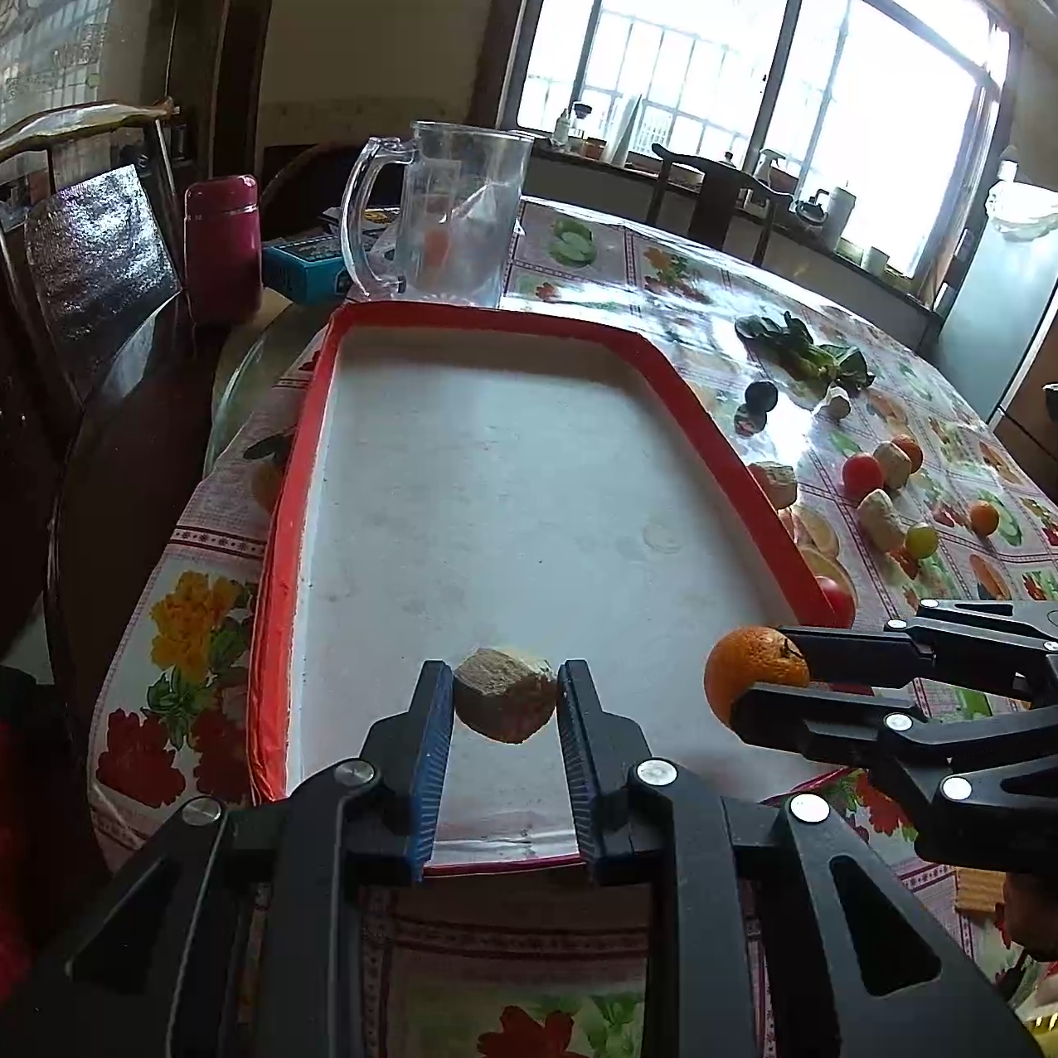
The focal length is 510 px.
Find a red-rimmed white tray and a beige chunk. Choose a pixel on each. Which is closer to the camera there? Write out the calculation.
Red-rimmed white tray: at (493, 477), depth ≈ 23.7 cm
Beige chunk: at (502, 686), depth ≈ 11.8 cm
Comparison: 11.8 < 23.7
Answer: beige chunk
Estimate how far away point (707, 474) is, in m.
0.256
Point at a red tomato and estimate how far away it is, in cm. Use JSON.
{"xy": [839, 596], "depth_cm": 18.8}
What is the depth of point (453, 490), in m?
0.226
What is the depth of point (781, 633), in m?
0.141
